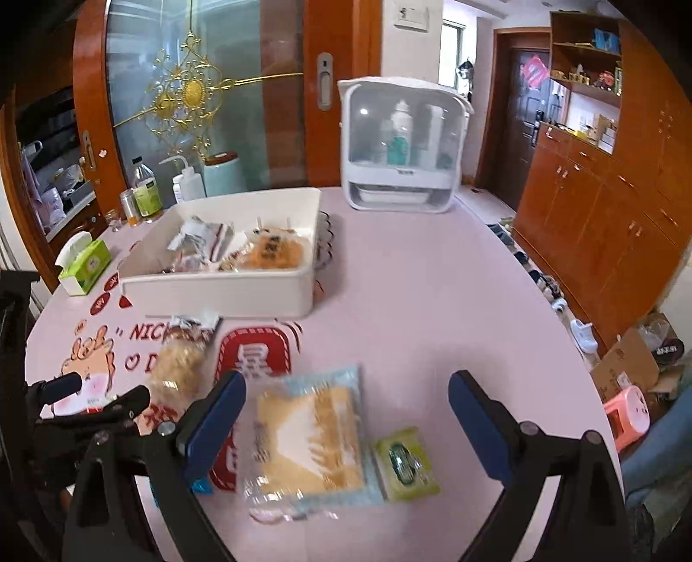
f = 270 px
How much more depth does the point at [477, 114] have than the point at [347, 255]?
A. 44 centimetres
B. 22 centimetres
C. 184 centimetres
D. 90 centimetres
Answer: C
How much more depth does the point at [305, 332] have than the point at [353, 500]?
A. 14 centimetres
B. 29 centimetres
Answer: A
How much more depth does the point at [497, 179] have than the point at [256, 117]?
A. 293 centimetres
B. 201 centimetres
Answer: B
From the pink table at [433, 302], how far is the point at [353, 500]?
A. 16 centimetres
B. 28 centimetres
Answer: B
